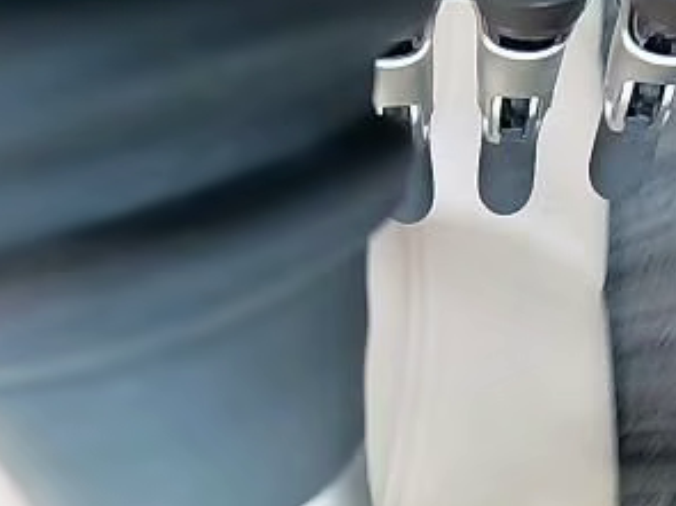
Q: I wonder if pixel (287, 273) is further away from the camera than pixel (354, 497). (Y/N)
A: N
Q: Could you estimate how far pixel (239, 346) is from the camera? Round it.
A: 6 cm
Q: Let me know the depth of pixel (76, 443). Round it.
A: 7 cm
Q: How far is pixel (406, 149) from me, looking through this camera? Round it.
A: 7 cm
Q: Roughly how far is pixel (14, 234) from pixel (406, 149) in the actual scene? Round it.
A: 4 cm
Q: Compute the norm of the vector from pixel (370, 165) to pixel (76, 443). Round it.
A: 4 cm
